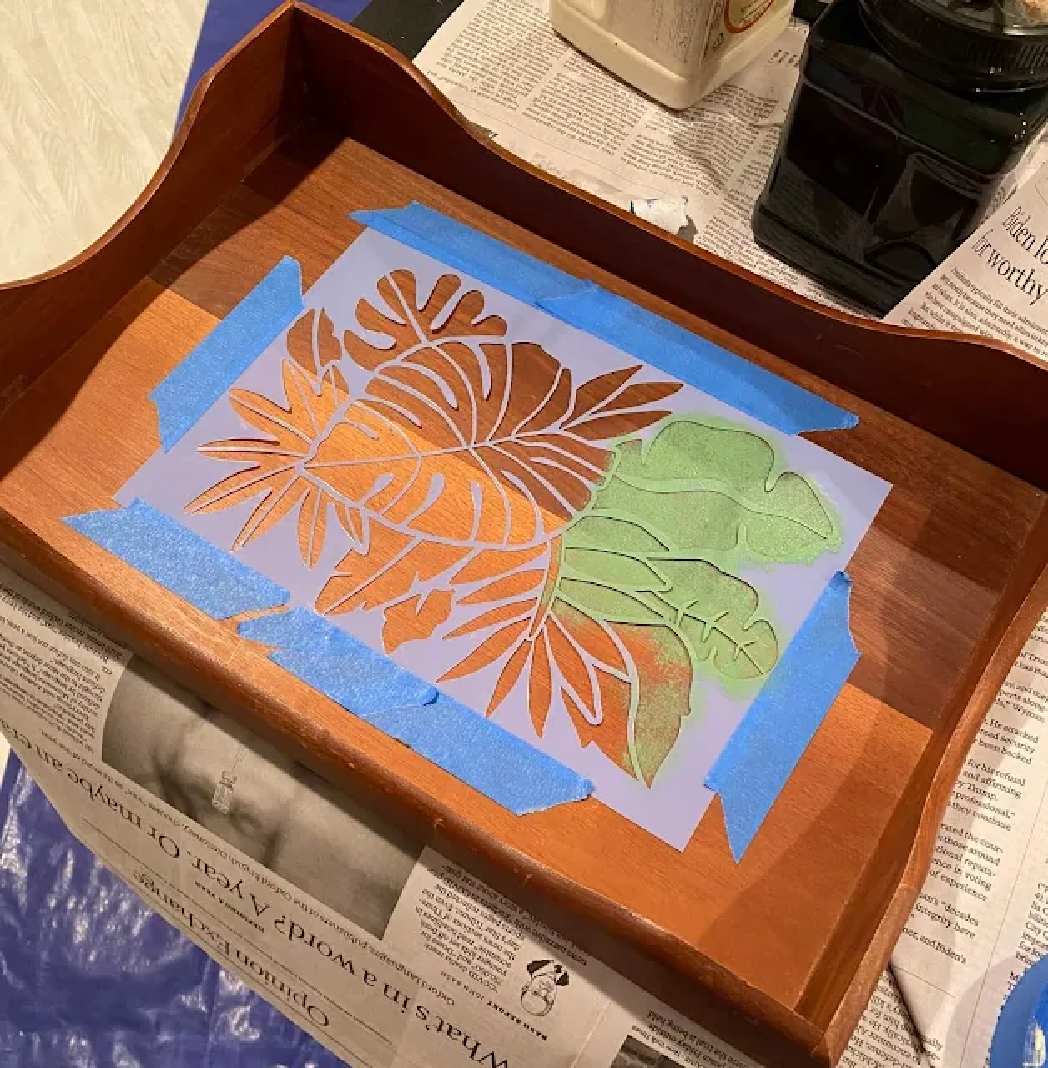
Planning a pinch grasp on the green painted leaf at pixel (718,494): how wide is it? I'd estimate 6.0 cm.
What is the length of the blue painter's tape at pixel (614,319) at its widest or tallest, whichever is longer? Approximately 27.0 cm.
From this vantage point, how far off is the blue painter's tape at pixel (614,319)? Somewhere near 81.3 cm.
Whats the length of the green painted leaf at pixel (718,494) That's around 11.0 cm.
